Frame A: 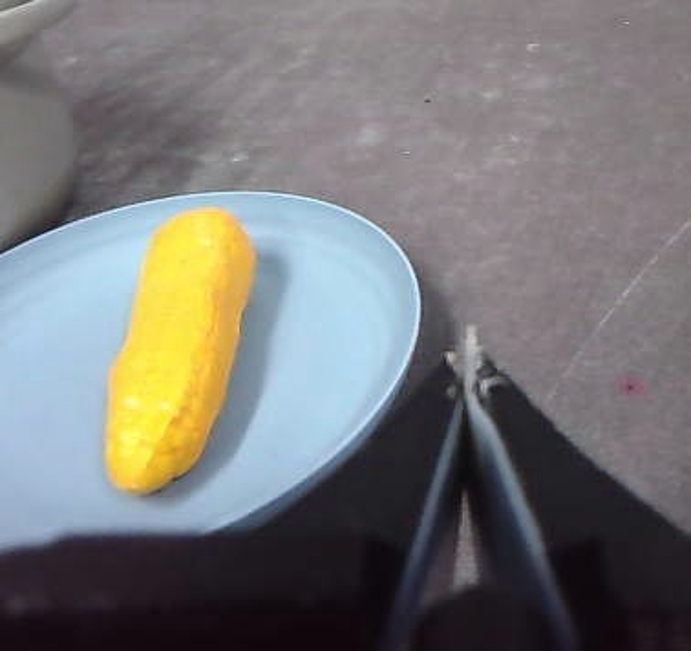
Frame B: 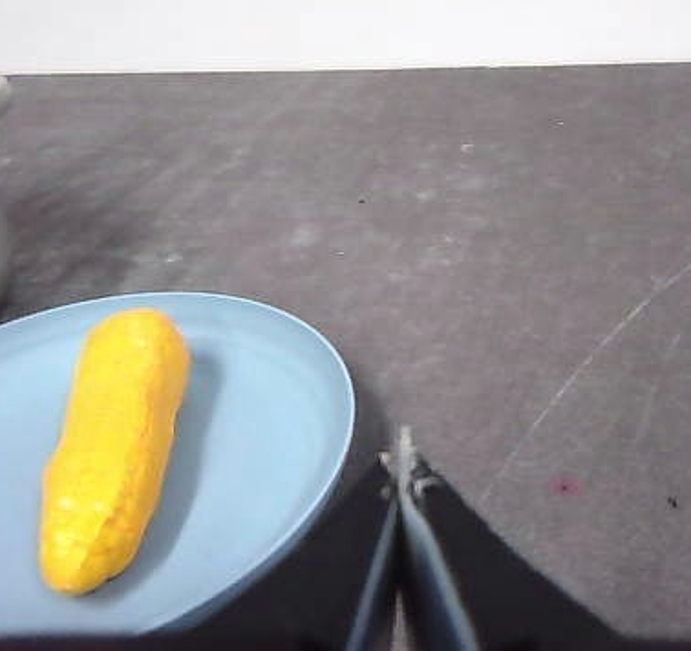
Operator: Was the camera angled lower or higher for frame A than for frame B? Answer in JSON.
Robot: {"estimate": "lower"}
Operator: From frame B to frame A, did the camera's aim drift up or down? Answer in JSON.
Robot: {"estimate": "down"}
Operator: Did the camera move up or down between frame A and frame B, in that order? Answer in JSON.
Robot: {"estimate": "up"}
